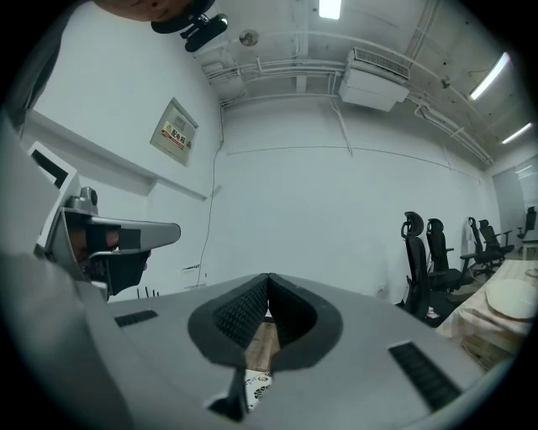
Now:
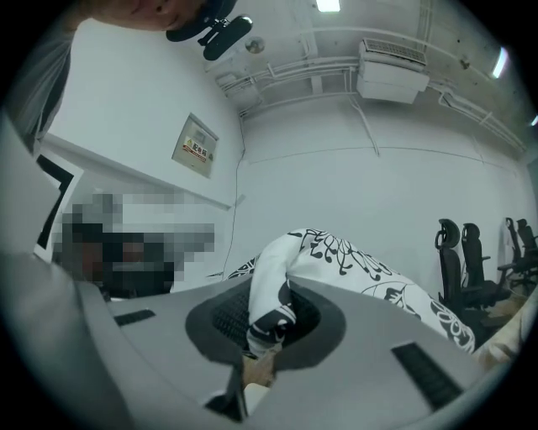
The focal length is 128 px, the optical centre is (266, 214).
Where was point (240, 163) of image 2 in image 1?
[218, 153]
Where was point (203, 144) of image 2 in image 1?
[182, 130]
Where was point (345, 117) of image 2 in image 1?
[323, 118]
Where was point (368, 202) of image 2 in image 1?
[340, 197]
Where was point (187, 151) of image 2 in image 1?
[165, 137]
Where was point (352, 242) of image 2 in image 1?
[325, 234]
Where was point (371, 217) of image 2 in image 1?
[342, 210]
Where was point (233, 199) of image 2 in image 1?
[209, 189]
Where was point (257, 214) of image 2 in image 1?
[234, 205]
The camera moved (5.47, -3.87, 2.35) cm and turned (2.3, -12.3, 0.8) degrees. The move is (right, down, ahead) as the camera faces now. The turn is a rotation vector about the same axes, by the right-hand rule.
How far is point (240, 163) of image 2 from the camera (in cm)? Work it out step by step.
Match in image 1: (218, 153)
Lens distortion: too large to triangulate
Depth ≈ 164.3 cm
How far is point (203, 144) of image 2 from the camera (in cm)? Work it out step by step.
Match in image 1: (182, 130)
Lens distortion: too large to triangulate
Depth ≈ 114.0 cm
